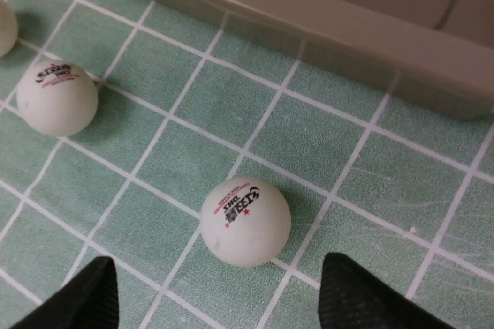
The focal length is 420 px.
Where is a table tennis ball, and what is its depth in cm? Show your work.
Position in the image: (244, 213)
Endpoints: (200, 221), (290, 221)
Span in the image = 290 - 200 = 90 px
True span ~ 3.8 cm
Depth = focal length * true span / span in the image = 420 * 3.8 / 90 = 17.7 cm
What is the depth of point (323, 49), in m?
0.183
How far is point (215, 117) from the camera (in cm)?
22.6
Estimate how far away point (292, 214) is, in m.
0.203
